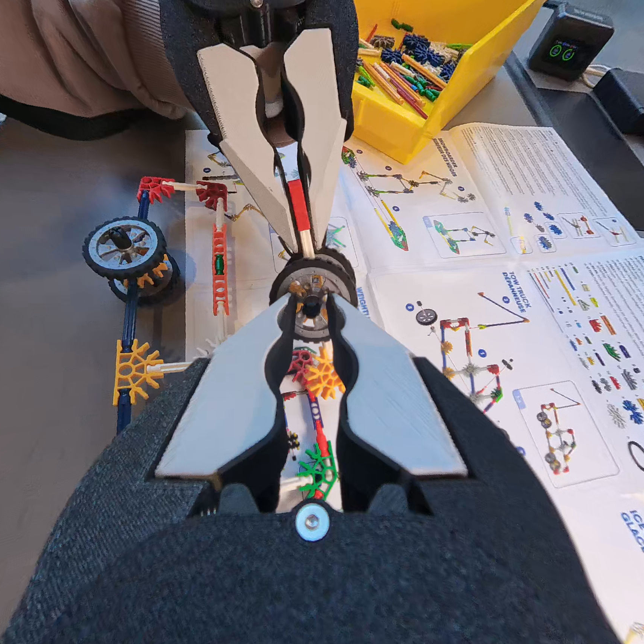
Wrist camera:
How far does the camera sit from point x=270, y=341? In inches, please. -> 4.0 inches
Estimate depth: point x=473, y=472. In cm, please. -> 6.4 centimeters
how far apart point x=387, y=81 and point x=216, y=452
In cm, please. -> 45.9 centimeters
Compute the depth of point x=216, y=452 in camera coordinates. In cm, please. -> 6.6 centimeters
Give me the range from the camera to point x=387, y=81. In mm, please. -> 377 millimeters
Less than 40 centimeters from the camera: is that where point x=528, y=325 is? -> Yep
